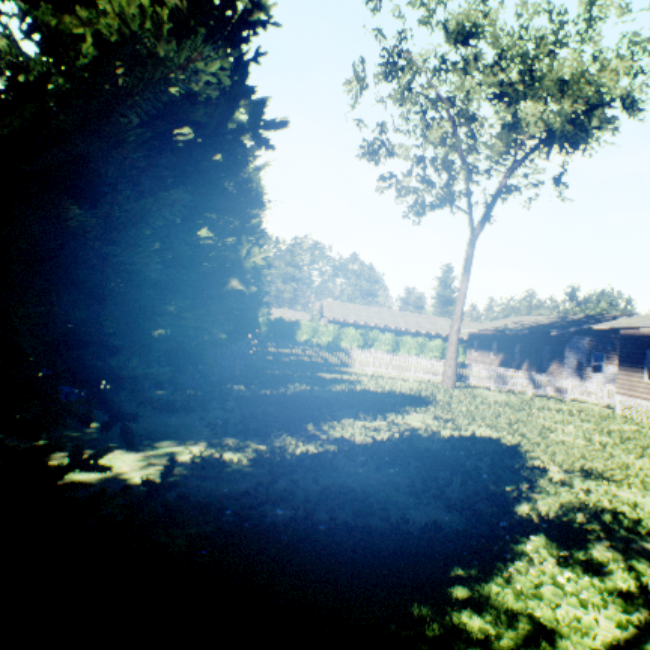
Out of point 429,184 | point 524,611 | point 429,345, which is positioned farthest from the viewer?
point 429,345

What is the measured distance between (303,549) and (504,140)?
94.3 ft

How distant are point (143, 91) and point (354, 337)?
52.2 meters

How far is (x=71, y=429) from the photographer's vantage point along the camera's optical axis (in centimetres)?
870

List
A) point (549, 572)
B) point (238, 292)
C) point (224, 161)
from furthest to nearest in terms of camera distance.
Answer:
1. point (238, 292)
2. point (549, 572)
3. point (224, 161)

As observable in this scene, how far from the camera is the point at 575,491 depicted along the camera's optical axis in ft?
27.5

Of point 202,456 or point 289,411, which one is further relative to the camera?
point 289,411

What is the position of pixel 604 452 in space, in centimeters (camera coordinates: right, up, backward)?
(741, -335, -1237)

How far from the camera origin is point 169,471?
2730mm

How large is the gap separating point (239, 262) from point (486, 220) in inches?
815

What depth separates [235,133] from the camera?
10.4ft

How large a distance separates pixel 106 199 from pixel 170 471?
5.26ft

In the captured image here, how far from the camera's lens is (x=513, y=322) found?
45376mm

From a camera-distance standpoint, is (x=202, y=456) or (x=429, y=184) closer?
(x=202, y=456)

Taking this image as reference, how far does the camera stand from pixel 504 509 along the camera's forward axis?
6934 millimetres

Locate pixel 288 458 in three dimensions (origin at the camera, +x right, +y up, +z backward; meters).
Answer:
(-0.55, -2.16, -8.45)

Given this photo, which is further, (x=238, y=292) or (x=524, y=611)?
(x=238, y=292)

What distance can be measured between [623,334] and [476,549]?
2309 centimetres

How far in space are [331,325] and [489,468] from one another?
44403 millimetres

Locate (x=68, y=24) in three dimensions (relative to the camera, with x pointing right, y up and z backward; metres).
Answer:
(-3.91, 4.64, -7.48)

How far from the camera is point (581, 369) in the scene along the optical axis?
1276 inches

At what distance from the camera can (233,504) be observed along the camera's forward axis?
20.2ft

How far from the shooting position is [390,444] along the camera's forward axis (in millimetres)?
10358
